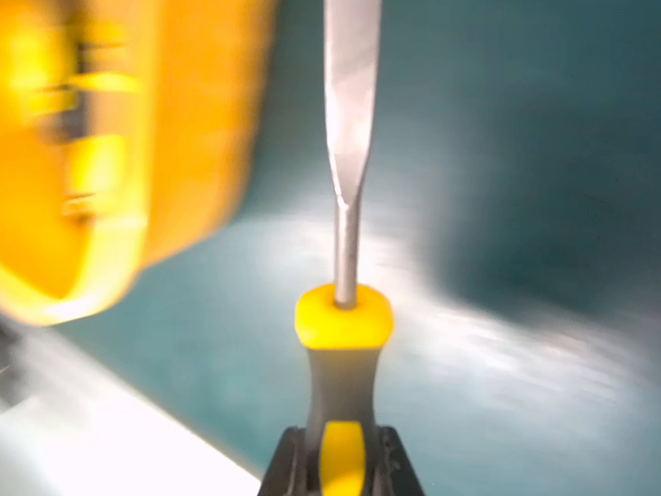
Q1. In the actual world, the box at (184, 73) is how far from point (247, 495)? No need to be exact. Don't use digits.
A1. nineteen centimetres

Q2. From this vantage point, how far off is point (554, 359)? No need to be exact. Don't use digits.
A2. thirteen centimetres

Q3. What is the distance between the camera and point (247, 84)? No need to be exact. Don't use digits.
A3. fifteen centimetres

